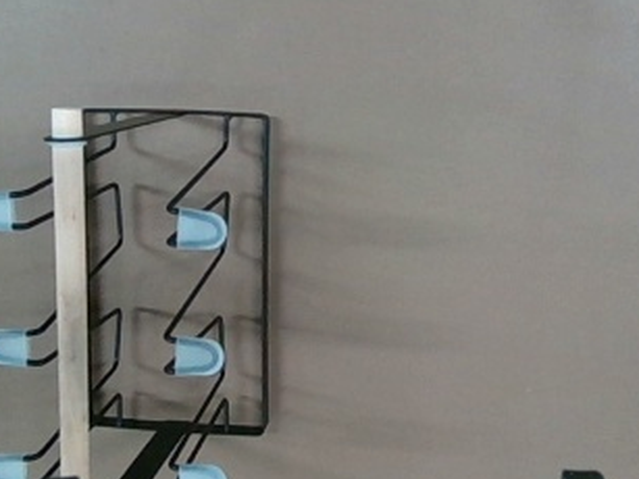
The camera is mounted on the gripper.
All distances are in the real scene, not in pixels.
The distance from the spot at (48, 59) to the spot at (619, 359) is 44.0 cm.
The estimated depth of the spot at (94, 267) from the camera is 58.2 cm.
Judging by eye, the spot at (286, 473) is 60.0 cm from the camera.
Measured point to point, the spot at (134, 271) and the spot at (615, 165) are 33.8 cm apart.
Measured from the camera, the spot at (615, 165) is 51.8 cm away.
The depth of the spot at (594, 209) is 52.6 cm.
